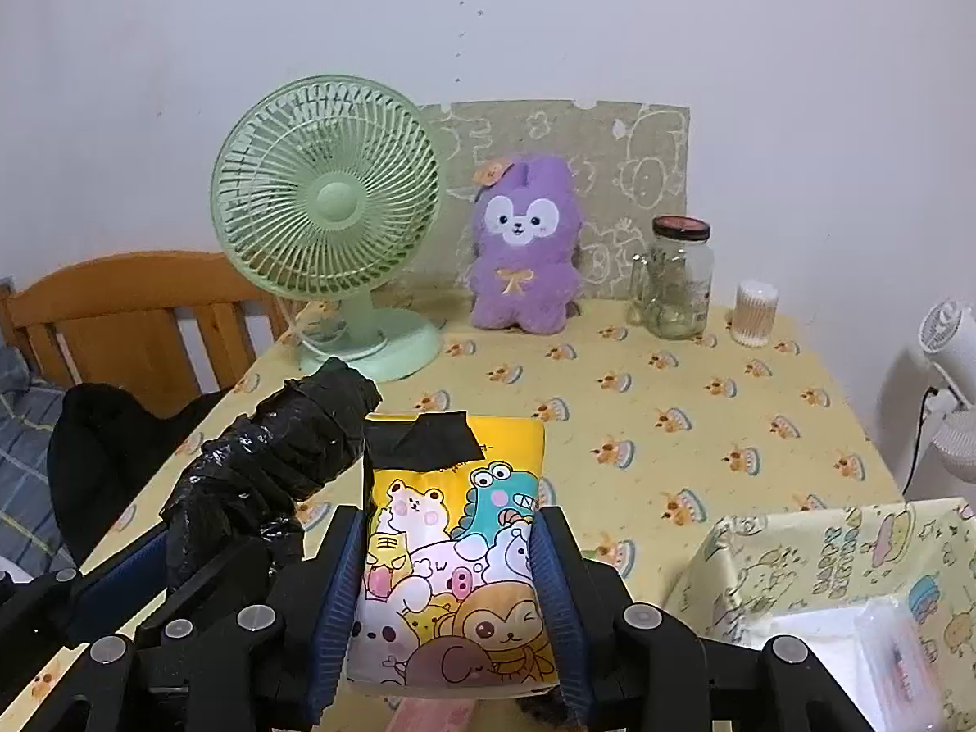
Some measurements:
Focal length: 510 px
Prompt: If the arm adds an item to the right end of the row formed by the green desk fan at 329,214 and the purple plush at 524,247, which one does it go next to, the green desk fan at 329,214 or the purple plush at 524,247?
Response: the purple plush

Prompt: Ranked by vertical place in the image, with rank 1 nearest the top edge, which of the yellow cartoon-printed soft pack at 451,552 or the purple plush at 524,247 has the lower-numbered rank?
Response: the purple plush

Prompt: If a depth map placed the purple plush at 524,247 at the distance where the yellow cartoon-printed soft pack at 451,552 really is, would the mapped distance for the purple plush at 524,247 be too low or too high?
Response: too low

